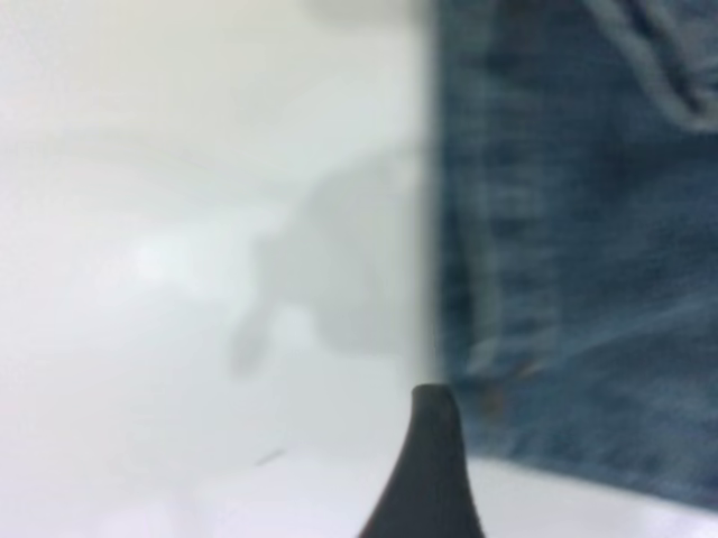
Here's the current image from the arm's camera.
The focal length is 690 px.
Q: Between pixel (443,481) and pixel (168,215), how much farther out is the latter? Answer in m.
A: 0.101 m
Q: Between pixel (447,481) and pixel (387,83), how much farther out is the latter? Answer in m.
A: 0.090 m
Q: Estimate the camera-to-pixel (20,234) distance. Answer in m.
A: 0.197 m
